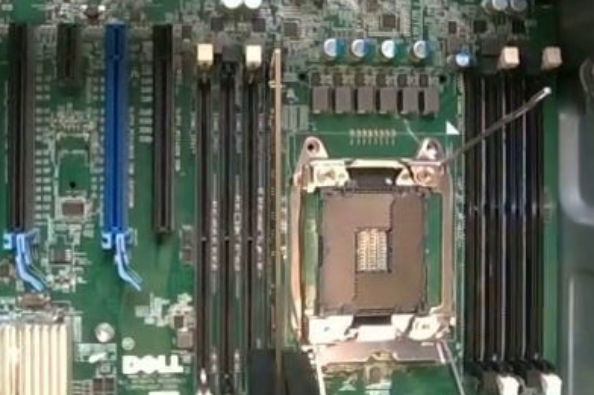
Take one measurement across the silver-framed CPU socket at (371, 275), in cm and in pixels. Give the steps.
Real size ≈ 8.8 cm
Edges: (370, 160), (373, 355)
Apparent size = √((373 − 370)² + (355 − 160)²) = 195 px
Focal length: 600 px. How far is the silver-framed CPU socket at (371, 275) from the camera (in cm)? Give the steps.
Distance from the camera = focal length × real size / apparent size = 600 × 8.8 / 195 = 27.1 cm
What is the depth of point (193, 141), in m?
0.27
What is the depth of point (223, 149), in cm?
26.8
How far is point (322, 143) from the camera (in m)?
0.27
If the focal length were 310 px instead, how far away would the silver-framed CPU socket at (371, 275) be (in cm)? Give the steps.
Distance from the camera = focal length × real size / apparent size = 310 × 8.8 / 195 = 14.0 cm
